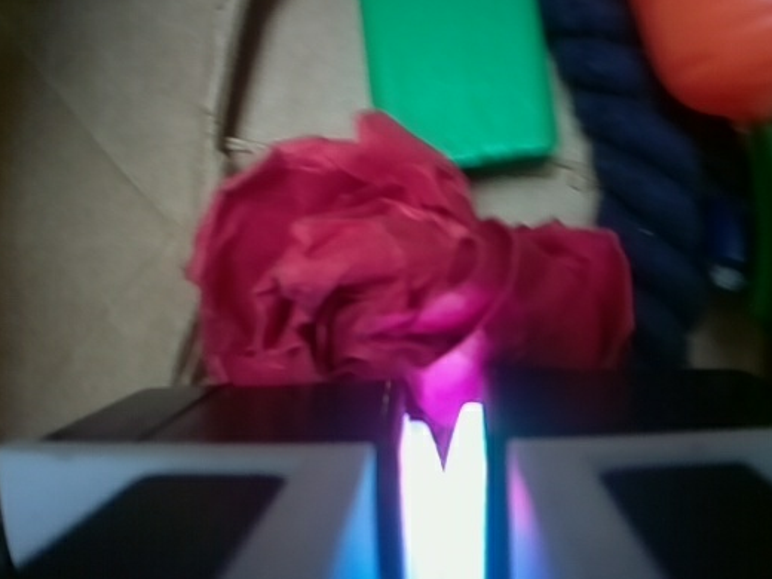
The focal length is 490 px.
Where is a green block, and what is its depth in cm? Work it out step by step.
Pixel: (455, 46)
Edges: (364, 28), (536, 5)
Apparent span = sqrt((536 - 364)^2 + (28 - 5)^2) = 174 px
Physical span ≈ 2.9 cm
Depth = focal length * physical span / apparent span = 490 * 2.9 / 174 = 8.2 cm
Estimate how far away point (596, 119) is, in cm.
8.3
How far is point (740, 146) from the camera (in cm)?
7.0
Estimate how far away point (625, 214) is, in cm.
8.0
